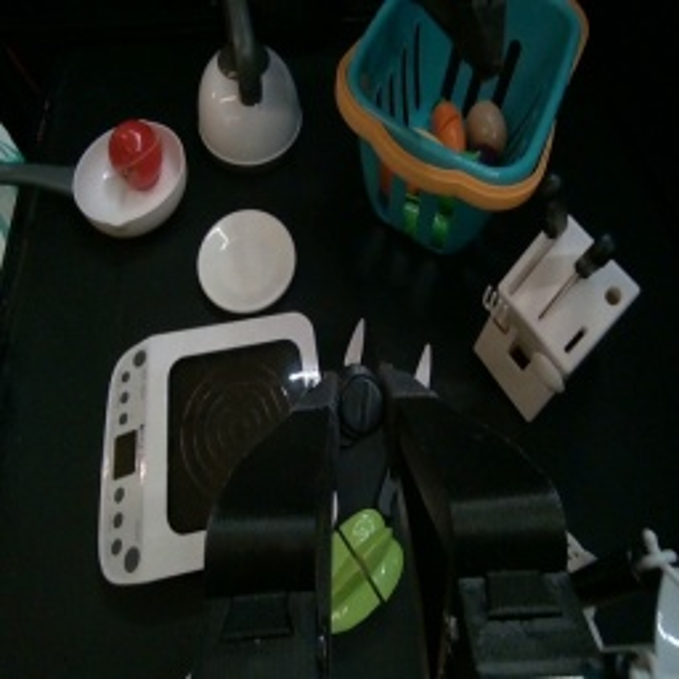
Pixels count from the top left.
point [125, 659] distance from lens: 28.4cm
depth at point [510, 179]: 31.4cm
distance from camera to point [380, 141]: 33.5cm
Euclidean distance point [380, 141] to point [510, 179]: 10.3cm
